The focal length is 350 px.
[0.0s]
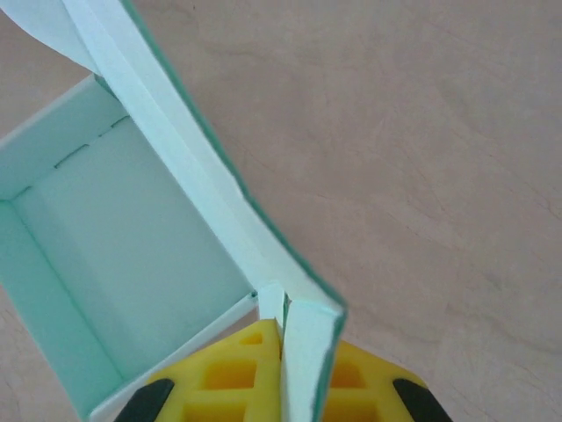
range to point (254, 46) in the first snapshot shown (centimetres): 23.1
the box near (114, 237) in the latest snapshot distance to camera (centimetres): 21.5
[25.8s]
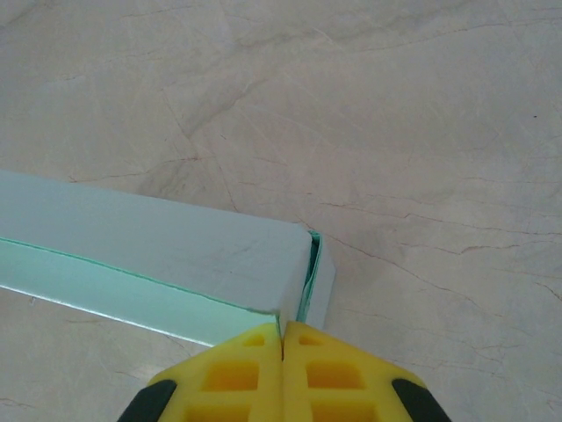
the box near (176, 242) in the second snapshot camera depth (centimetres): 10.4
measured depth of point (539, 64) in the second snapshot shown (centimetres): 18.8
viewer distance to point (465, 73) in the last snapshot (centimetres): 19.7
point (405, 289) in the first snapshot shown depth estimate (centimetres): 21.7
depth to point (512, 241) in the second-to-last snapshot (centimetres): 21.9
